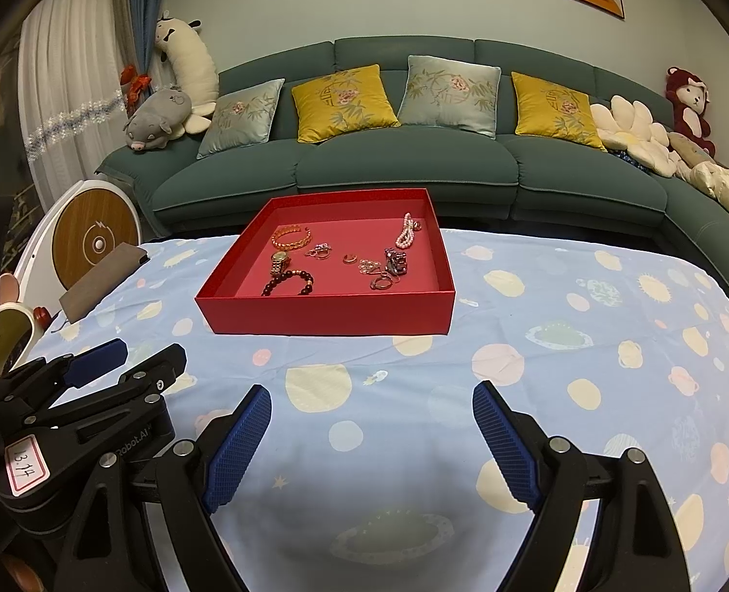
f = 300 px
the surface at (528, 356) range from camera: 9.1 in
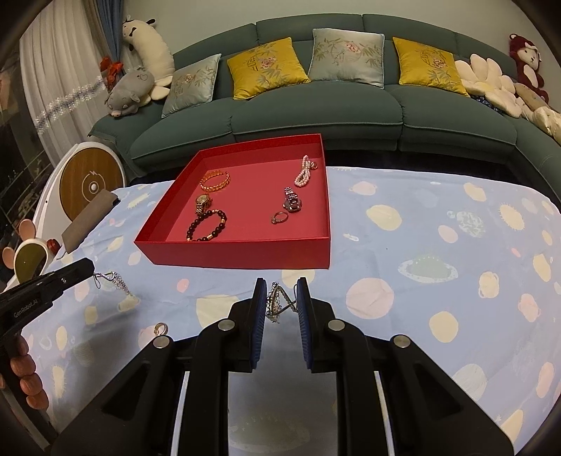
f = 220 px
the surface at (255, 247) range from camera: 8.1 in
